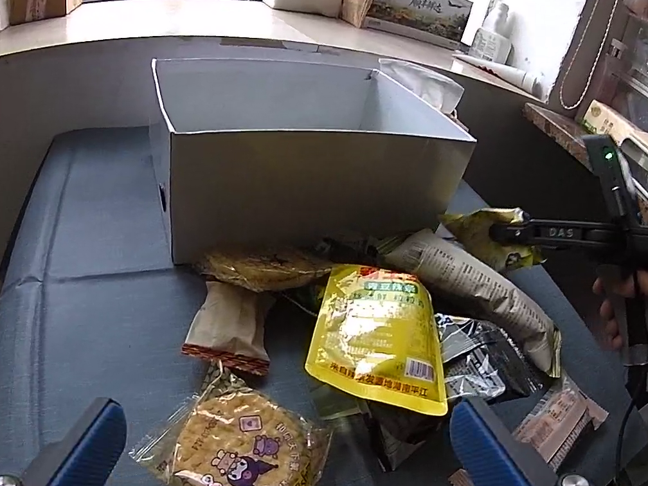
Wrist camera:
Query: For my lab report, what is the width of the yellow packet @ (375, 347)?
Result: ~8.4 centimetres
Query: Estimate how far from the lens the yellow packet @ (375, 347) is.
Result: ~23.7 centimetres
